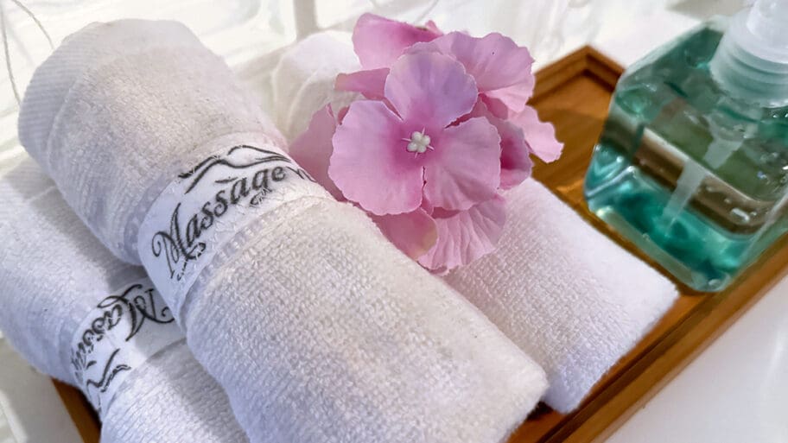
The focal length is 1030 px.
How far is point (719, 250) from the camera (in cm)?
43.3
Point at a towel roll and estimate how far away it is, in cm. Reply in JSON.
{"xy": [528, 262], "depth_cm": 36.2}
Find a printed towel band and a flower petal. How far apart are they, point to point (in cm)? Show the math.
Printed towel band: pixel (215, 209), depth ≈ 31.4 cm
Flower petal: pixel (490, 65), depth ≈ 33.9 cm
Difference across the image ≈ 9.9 cm
Depth difference = 33.9 − 31.4 = 2.5 cm
Total distance = √(difference across the image² + depth difference²) = √(9.9² + 2.5²) = 10.2 cm
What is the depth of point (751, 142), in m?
0.395
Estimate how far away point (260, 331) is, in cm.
30.4
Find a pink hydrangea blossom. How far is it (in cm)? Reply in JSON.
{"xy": [430, 138], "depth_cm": 33.1}
